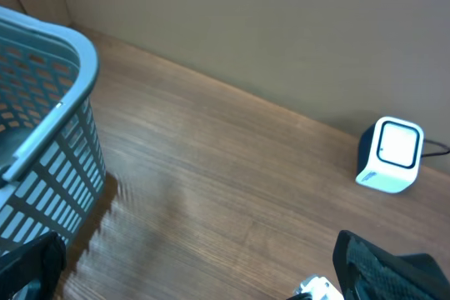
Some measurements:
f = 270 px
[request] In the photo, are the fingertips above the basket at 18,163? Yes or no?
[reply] no
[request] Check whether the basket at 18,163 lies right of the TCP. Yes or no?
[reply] no
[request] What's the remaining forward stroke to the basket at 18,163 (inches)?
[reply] approx. 4.6 in
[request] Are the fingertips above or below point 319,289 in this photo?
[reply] above
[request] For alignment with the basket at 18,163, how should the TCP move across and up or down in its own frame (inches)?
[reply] 5.7 in to the left, 1.3 in down
